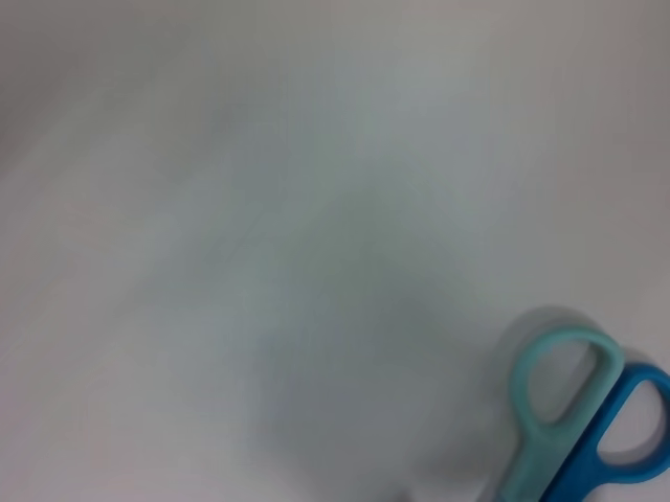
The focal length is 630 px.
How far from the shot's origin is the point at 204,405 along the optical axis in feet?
0.66

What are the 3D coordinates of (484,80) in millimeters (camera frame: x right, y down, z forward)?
(45, -54, 201)

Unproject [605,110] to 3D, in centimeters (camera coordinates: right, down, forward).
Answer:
(8.3, -4.5, 20.1)

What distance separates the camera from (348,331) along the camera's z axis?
0.20m

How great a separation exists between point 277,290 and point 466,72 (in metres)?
0.09

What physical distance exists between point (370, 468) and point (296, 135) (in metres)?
0.11

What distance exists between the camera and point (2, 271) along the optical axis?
0.20 metres

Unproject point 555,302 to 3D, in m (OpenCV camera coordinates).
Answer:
(0.067, 0.016, 0.201)

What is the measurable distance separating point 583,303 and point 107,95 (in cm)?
16.4

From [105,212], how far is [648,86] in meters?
0.18

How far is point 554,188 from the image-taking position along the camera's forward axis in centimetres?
20.1

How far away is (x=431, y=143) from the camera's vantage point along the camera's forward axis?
0.20 metres

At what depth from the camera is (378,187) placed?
0.20 m

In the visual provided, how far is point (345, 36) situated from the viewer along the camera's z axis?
0.661 ft

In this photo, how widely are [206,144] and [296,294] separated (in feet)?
0.18

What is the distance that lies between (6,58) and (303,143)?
9.7 centimetres

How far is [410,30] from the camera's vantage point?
0.660ft

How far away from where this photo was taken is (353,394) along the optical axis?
0.661ft
